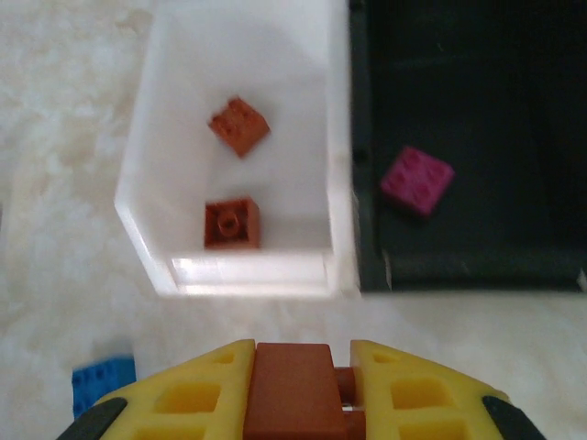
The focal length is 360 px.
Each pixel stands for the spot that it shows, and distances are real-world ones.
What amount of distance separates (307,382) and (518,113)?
0.23 metres

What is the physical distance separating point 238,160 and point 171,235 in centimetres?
8.1

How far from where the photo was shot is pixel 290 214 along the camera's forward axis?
247 mm

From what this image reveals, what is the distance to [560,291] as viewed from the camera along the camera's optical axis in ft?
0.57

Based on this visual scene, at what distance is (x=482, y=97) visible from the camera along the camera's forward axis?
24.0 centimetres

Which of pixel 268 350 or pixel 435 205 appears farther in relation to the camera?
pixel 435 205

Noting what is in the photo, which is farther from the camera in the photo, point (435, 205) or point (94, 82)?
point (94, 82)

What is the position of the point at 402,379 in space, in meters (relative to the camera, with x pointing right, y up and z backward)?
(0.021, -0.031, -0.070)

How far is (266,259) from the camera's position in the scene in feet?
0.64

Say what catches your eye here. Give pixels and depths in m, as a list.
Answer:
- black bin [459,265]: 0.175 m
- brown brick [291,389]: 0.077 m

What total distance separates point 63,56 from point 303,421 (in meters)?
0.42

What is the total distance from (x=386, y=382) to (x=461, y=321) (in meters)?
0.16

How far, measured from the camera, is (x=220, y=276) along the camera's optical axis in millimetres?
207

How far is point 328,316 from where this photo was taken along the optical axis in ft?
0.73

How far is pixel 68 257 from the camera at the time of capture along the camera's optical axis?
279 mm

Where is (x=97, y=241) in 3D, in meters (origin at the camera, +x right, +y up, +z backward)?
(-0.152, -0.014, -0.278)

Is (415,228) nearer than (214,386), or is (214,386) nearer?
(214,386)

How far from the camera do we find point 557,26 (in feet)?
0.62
